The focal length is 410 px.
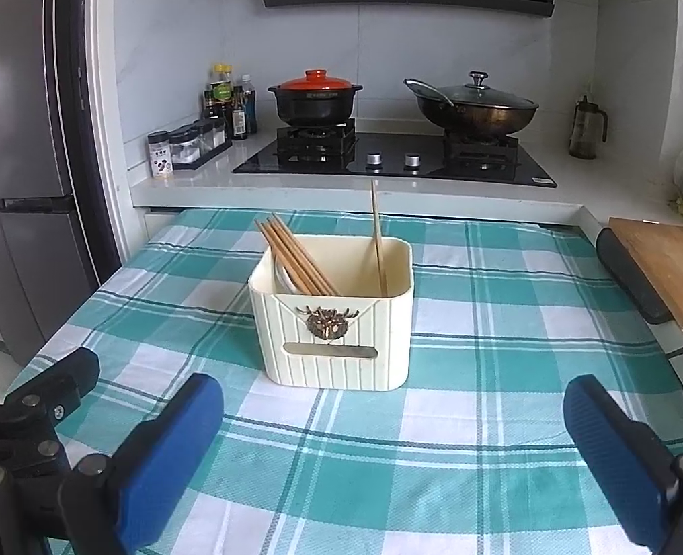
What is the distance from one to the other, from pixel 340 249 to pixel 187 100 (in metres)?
0.915

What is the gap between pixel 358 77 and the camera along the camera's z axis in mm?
1226

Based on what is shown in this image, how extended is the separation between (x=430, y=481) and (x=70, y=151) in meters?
0.992

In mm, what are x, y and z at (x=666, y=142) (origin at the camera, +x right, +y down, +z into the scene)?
(736, -303, 690)

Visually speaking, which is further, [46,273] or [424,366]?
[46,273]

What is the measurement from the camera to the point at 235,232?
797 millimetres

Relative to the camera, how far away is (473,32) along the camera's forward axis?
1.079 meters

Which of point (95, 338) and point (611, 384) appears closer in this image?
point (611, 384)

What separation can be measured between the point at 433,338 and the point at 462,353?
0.141 ft

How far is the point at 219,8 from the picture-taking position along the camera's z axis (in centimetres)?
115.0

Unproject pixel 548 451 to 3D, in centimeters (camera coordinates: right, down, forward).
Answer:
(19.9, 17.7, 34.6)

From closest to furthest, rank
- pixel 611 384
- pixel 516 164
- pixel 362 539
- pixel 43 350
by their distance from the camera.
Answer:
1. pixel 362 539
2. pixel 611 384
3. pixel 43 350
4. pixel 516 164

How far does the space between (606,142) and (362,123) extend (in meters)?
0.788

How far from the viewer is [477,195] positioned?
781 millimetres

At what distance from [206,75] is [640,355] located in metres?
1.357

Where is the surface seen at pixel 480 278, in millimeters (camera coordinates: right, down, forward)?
(219, 3, 625)

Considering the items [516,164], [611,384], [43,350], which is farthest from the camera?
[516,164]

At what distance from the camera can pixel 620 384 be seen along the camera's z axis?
40.1cm

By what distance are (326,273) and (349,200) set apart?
357 mm

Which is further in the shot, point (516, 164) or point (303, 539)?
point (516, 164)

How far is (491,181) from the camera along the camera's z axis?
2.771 ft

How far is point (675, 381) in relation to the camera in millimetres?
384

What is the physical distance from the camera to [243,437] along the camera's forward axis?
391 mm
